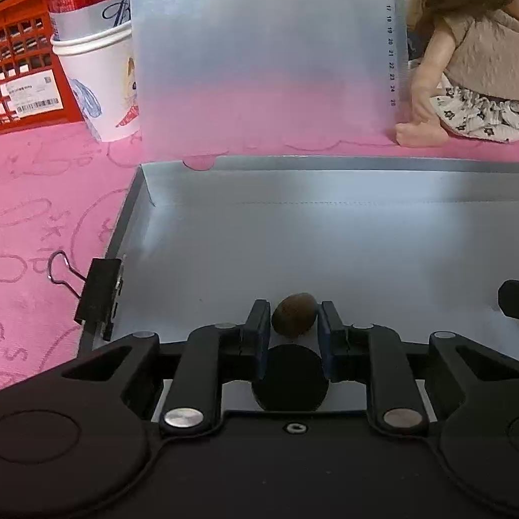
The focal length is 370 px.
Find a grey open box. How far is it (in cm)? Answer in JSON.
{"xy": [348, 185], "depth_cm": 22.8}
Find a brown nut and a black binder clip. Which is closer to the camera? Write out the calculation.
Brown nut: at (294, 313), depth ≈ 16.5 cm
Black binder clip: at (98, 292), depth ≈ 14.5 cm
Compare the depths: 14.5 < 16.5
Closer: black binder clip
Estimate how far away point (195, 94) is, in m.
0.269
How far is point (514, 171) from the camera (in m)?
0.234
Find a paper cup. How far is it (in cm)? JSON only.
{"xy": [93, 40], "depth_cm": 21.7}
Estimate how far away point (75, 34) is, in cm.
20.9
